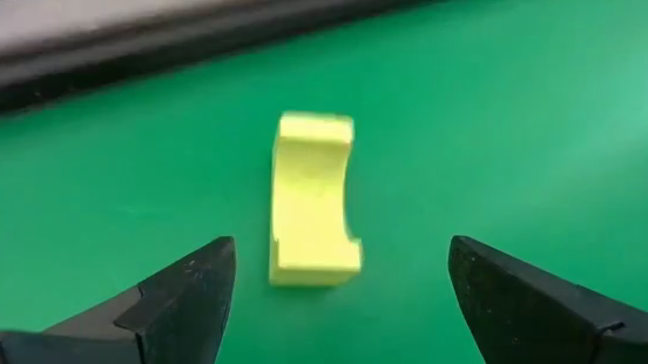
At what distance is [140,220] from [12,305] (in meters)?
0.050

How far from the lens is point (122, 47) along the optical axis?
6.44 inches

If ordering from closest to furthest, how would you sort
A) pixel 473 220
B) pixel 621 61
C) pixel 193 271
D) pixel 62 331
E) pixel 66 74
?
pixel 62 331 → pixel 193 271 → pixel 66 74 → pixel 473 220 → pixel 621 61

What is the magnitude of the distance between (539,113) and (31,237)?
0.262 m

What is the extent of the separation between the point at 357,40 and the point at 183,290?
0.186m

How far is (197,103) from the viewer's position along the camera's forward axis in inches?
6.97

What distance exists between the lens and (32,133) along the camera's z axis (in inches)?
5.98

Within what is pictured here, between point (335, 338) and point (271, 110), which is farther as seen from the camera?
point (271, 110)

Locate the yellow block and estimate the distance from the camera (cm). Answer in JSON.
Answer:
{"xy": [315, 200], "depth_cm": 15.5}

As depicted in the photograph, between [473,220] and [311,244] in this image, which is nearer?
[311,244]

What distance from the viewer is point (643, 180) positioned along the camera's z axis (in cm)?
22.7

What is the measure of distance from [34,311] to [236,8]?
15.6cm

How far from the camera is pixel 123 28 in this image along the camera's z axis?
0.544ft

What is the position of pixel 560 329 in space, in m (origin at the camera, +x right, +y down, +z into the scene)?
(0.041, 0.026, 0.066)

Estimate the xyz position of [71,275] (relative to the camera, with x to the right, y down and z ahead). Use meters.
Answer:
(-0.093, 0.034, 0.133)

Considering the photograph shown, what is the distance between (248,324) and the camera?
14.2 cm

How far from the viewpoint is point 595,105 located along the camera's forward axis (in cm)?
24.6

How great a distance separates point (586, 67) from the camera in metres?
0.260
